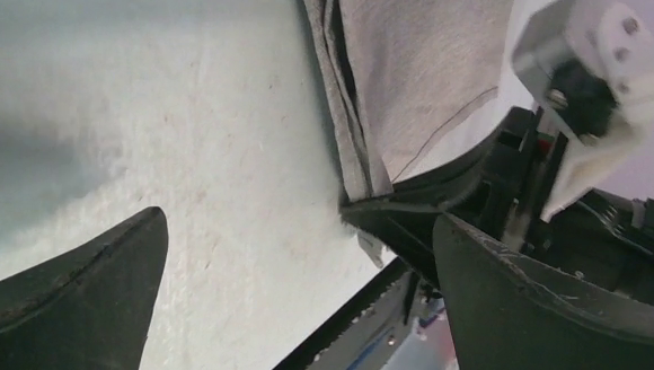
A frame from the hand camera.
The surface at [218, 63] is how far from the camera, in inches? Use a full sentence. The distance from the camera to the surface at [218, 63] is 6.8 inches.
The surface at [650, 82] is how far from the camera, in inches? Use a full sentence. The distance from the camera to the surface at [650, 82] is 5.6 inches.
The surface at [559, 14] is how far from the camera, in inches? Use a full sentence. The distance from the camera to the surface at [559, 14] is 6.7 inches.
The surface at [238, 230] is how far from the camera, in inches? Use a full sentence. The distance from the camera to the surface at [238, 230] is 8.8 inches.
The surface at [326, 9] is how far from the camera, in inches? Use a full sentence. The distance from the camera to the surface at [326, 9] is 8.4 inches.
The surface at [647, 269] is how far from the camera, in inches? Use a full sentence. The distance from the camera to the surface at [647, 269] is 7.8 inches.
